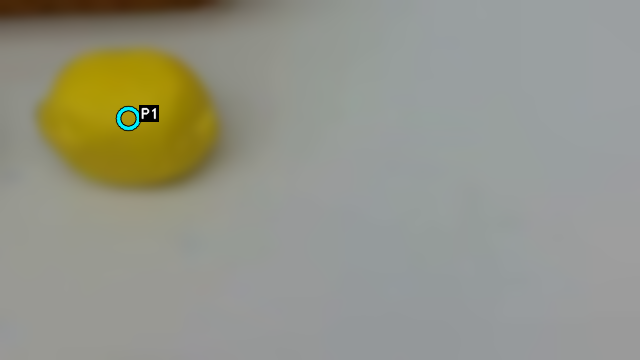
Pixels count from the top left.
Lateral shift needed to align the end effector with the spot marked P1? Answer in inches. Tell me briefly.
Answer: Laterally, the spot marked P1 lies away from the gripper tips by 2.9 inches left.
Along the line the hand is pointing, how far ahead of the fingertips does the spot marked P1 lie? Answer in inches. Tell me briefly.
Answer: The approach-axis offset between the TCP and the spot marked P1 is 11.6 inches.
